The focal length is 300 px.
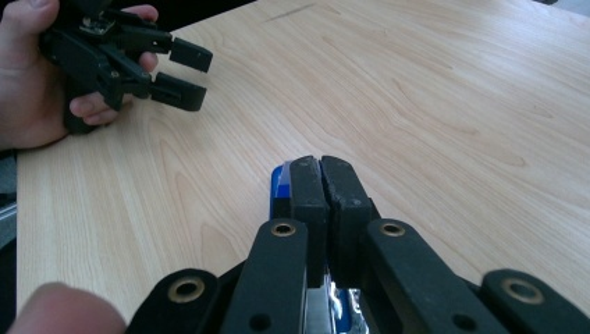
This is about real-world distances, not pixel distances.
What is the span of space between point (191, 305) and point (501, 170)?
245 mm

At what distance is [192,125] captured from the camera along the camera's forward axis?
0.293 m

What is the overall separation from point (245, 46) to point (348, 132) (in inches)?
7.81

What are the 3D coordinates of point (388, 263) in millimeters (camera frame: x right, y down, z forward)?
(19, 19, 60)

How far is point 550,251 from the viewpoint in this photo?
18.5 cm

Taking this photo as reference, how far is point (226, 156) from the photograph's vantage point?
0.263 m

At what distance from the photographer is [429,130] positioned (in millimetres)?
258

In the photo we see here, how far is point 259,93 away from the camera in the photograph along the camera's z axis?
31.4 centimetres

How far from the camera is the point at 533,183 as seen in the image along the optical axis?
0.708 feet

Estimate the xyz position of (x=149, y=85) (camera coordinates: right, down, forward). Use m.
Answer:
(-0.112, -0.063, 0.233)

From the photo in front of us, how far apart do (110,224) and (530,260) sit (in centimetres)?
28.8

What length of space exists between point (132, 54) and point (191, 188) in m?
0.139

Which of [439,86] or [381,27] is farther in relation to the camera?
[381,27]

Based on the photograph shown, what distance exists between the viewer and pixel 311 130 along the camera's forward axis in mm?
273

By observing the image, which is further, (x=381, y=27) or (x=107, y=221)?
(x=381, y=27)

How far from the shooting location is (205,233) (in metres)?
0.217

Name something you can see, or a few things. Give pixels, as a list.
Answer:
- stapler (278, 185)

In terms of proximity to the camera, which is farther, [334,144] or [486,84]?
[486,84]
